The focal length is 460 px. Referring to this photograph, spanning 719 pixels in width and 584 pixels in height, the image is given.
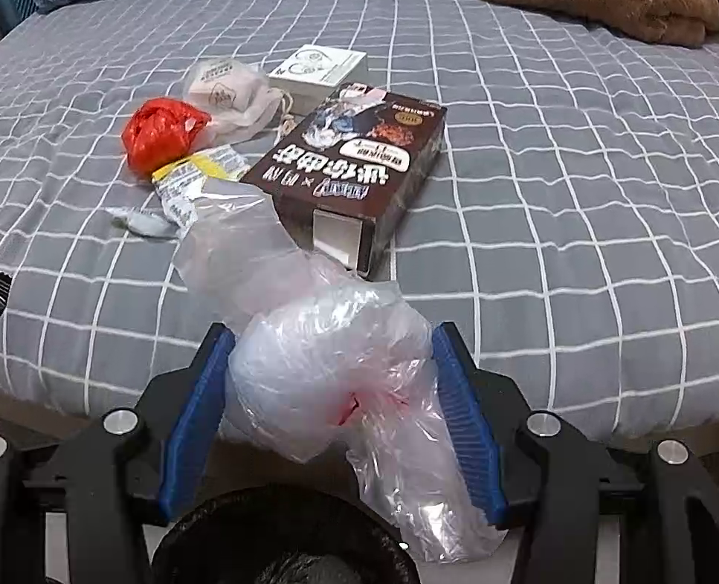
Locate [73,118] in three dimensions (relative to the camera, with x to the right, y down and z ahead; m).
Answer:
(-0.341, -0.196, 0.440)

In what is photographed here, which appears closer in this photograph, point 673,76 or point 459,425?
point 459,425

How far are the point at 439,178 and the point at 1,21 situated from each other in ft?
4.124

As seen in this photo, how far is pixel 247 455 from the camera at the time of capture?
0.369m

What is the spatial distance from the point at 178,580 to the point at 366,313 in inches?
19.67

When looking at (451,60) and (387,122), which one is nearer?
(387,122)

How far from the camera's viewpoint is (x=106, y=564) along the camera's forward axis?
46 mm

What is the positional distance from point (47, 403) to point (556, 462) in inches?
13.65

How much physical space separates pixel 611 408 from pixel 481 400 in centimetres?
21.6

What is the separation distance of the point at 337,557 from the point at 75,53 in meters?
0.905

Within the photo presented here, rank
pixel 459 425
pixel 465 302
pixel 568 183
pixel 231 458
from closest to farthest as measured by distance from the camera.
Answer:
pixel 459 425 < pixel 465 302 < pixel 568 183 < pixel 231 458

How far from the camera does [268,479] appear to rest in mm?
442

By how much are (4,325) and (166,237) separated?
0.158 meters

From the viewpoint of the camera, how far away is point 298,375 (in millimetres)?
93

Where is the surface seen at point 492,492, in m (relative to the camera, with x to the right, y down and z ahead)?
(0.022, 0.034, 0.069)

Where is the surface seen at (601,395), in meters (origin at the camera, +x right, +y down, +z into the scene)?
(0.147, 0.068, 0.249)

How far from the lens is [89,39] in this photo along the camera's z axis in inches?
24.86

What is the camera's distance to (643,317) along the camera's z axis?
0.834 feet

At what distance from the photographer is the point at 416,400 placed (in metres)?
0.106

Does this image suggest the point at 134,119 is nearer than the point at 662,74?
Yes

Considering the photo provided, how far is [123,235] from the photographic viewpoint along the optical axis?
313mm

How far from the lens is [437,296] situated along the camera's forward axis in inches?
10.68

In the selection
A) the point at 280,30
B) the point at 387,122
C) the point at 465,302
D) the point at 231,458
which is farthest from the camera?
the point at 280,30
